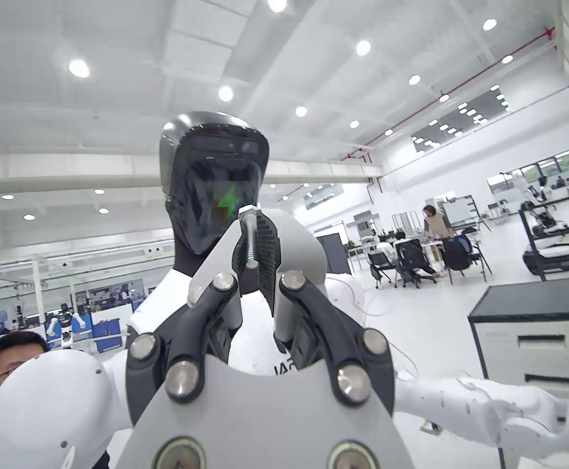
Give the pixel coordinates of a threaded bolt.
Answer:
(251, 242)

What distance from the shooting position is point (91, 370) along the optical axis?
0.828 ft

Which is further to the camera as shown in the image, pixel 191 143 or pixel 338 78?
pixel 338 78

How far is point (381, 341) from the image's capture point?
0.240 ft

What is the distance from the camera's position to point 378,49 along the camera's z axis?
318.2 centimetres

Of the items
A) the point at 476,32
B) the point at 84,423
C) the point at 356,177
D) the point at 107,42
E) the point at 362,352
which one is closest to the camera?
the point at 362,352

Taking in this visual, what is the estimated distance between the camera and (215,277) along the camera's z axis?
8.7cm

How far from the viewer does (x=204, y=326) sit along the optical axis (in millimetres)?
72

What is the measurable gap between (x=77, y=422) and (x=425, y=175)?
6.218 meters

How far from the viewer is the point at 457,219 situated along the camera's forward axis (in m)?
3.730

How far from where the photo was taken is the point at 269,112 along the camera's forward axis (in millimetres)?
3838

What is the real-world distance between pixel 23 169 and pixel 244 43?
3.581 metres

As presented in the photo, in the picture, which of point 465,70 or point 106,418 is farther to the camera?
point 465,70

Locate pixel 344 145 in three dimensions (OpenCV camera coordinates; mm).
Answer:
(1408, -2150, 5512)

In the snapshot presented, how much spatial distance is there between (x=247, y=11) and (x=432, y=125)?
15.743 feet

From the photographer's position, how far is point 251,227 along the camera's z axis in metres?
0.126

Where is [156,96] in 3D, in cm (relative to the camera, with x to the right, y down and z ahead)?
(-180.6, -191.4, 295.3)

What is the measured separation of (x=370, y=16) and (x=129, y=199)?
16.539ft
